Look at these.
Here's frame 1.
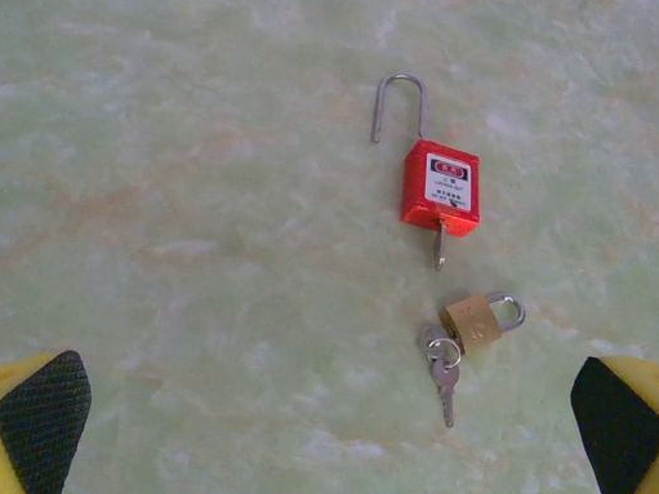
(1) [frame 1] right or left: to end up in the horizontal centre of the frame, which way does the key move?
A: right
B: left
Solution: B
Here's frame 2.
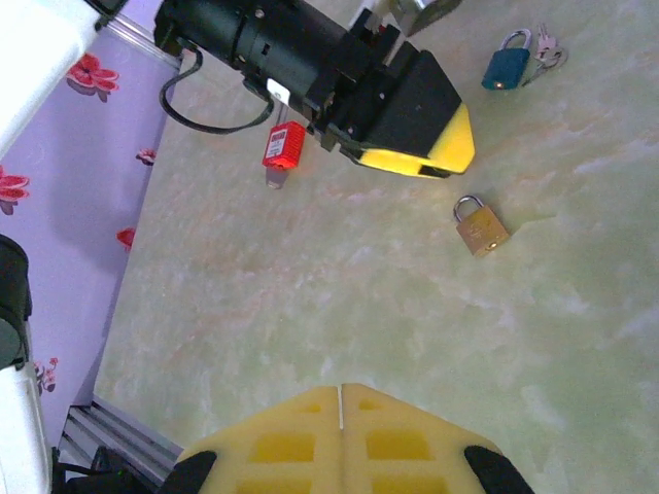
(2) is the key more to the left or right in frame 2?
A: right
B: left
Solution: A
